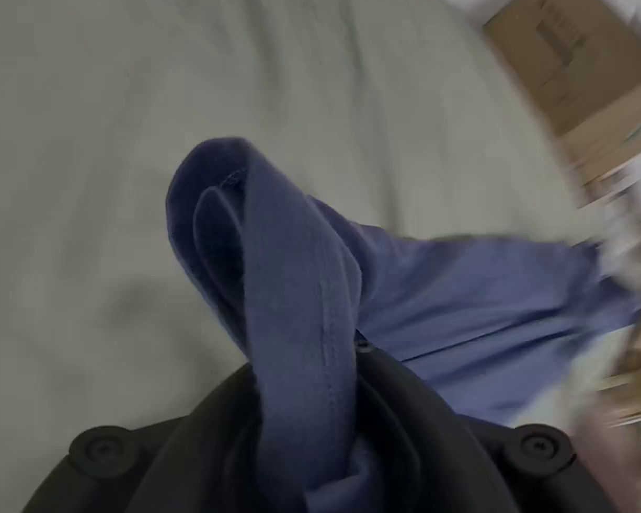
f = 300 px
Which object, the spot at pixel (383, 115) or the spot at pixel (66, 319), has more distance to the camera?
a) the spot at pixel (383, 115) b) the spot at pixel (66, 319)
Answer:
a) the spot at pixel (383, 115)
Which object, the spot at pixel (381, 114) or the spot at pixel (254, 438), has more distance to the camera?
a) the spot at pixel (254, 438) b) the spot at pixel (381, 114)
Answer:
b) the spot at pixel (381, 114)
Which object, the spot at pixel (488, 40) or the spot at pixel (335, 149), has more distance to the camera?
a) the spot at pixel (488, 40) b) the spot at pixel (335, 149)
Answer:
a) the spot at pixel (488, 40)
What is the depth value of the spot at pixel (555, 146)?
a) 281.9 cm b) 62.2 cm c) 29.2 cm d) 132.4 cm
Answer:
b) 62.2 cm
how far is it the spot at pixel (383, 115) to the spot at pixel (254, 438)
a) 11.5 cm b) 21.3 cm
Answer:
b) 21.3 cm
